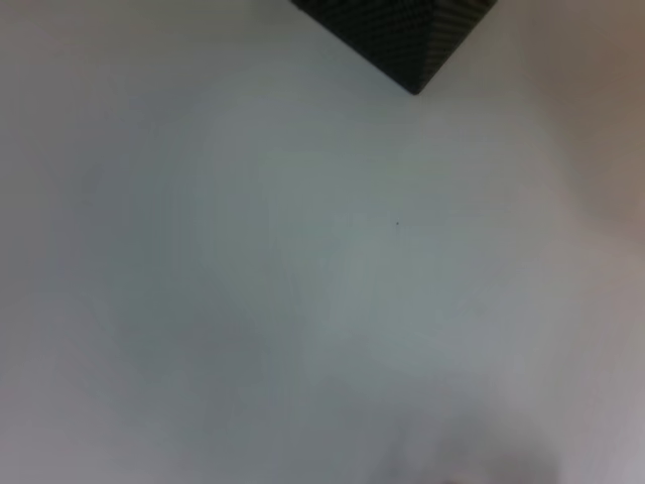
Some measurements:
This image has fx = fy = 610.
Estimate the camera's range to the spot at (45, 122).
21.6 cm or so.
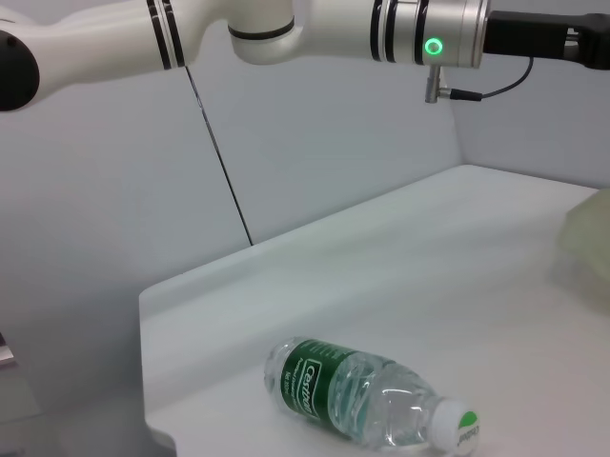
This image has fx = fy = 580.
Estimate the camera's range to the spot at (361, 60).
93.3 cm or so.
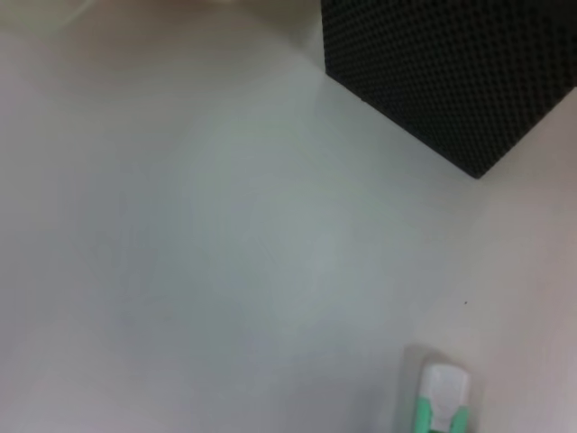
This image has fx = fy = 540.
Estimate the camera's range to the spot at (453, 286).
19.4 cm or so.
